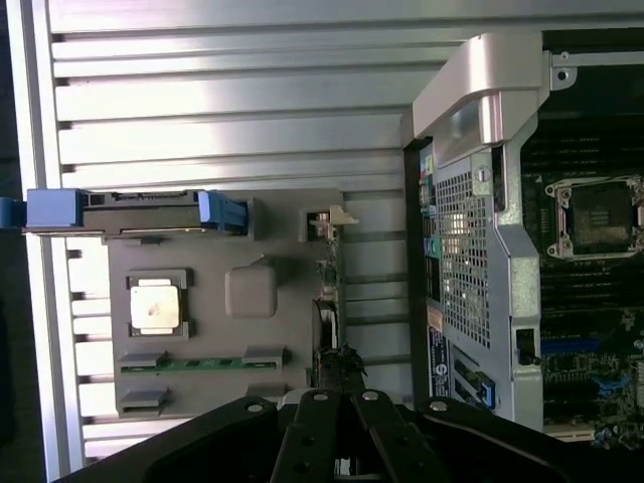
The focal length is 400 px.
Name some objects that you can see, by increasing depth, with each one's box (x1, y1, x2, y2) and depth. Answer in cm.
silver CPU processor: [130, 279, 181, 335], 35.0 cm
green RAM module: [121, 357, 277, 374], 35.3 cm
gray parts tray: [107, 190, 343, 417], 36.9 cm

